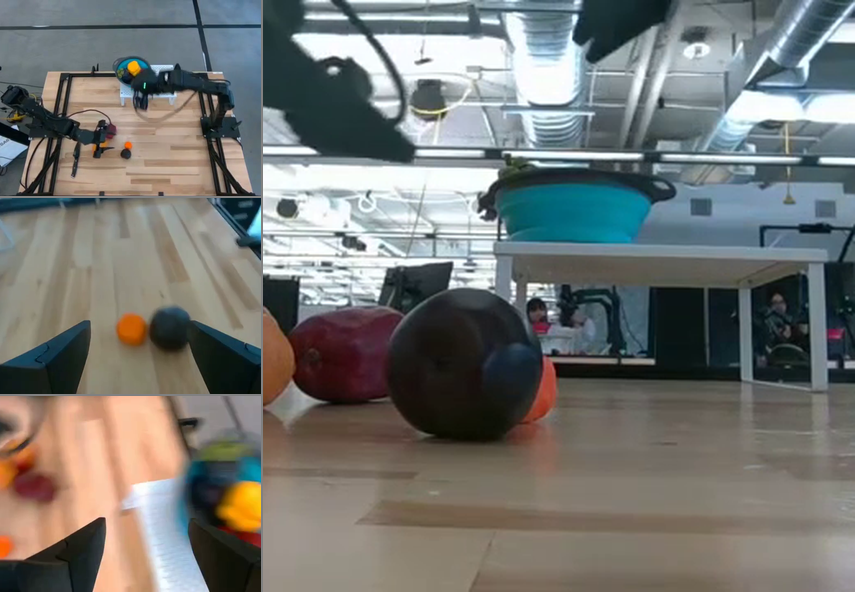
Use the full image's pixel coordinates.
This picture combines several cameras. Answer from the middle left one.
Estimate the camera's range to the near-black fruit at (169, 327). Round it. 8 inches
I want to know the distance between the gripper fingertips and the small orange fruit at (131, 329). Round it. 5 inches
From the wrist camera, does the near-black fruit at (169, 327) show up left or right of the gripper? Right
